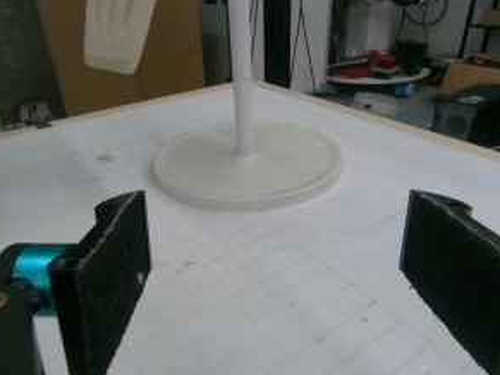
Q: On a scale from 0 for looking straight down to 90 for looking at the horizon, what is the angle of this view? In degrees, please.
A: 61 deg
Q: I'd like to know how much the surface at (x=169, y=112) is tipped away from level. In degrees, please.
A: 0 deg
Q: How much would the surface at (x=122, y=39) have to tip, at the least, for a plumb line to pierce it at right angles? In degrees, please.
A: 69 deg
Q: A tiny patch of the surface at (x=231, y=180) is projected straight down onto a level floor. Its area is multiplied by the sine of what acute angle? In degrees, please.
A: 90 deg
